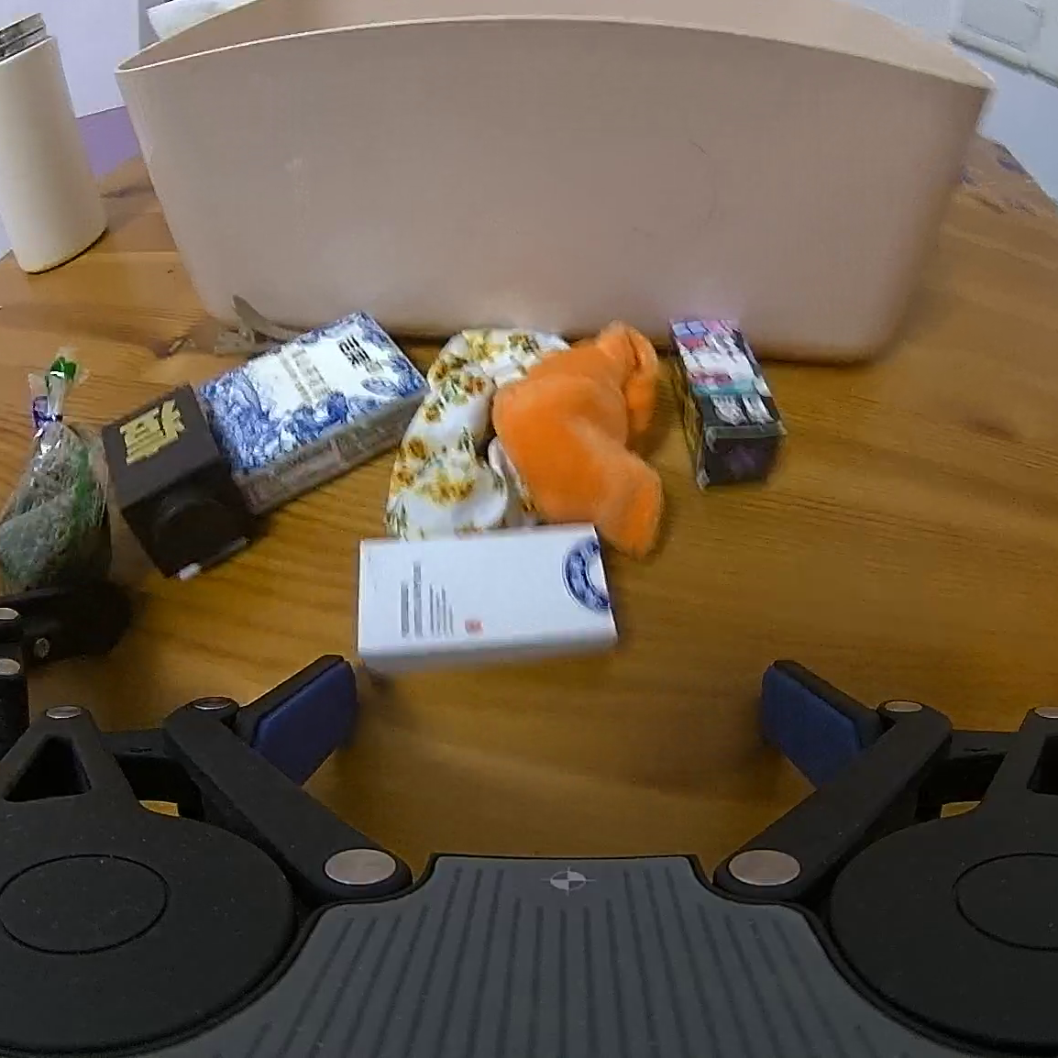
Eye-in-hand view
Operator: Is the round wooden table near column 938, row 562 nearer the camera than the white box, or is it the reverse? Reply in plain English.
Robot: The white box is nearer.
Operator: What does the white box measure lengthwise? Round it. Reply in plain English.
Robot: It comes to about 6cm.
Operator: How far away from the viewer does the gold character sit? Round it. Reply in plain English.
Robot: Approximately 16cm.
